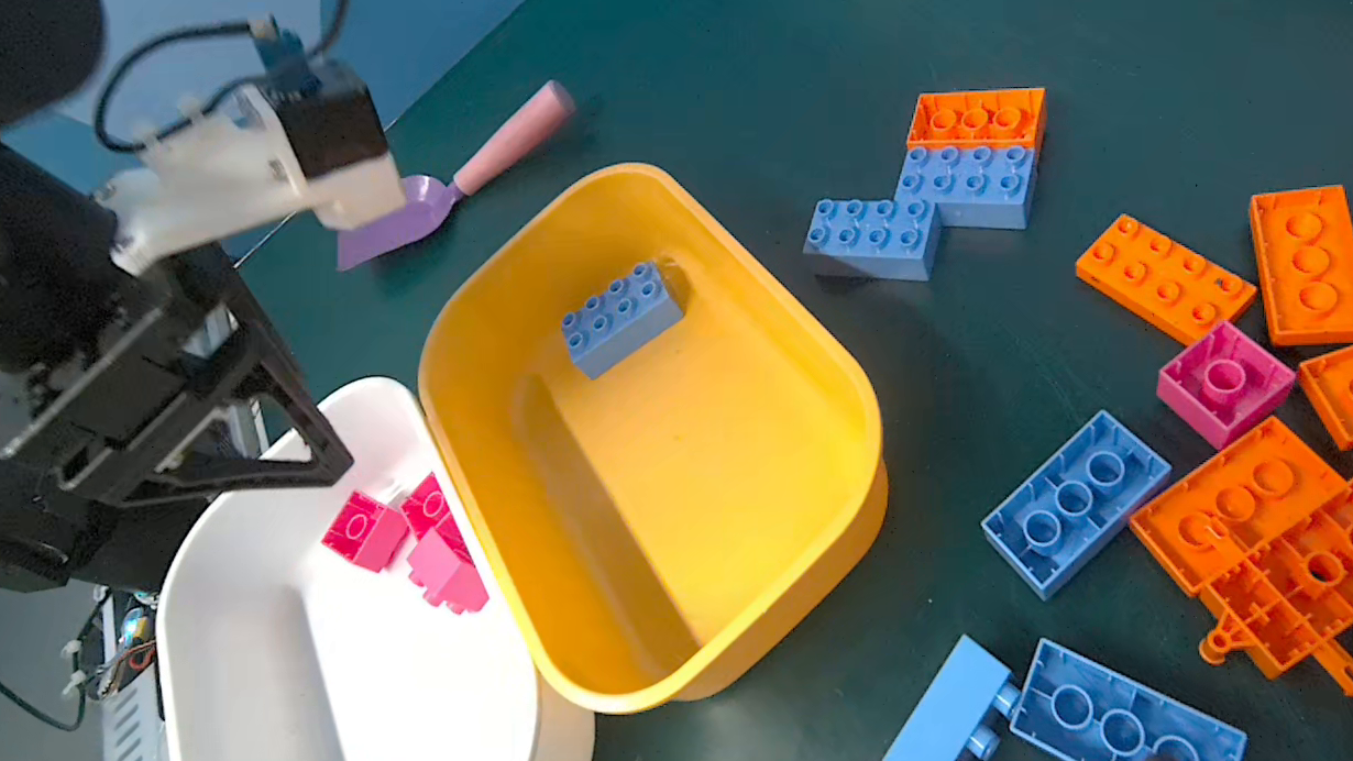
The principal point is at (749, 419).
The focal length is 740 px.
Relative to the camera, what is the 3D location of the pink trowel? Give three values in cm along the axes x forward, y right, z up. [52.4, -15.0, 17.9]
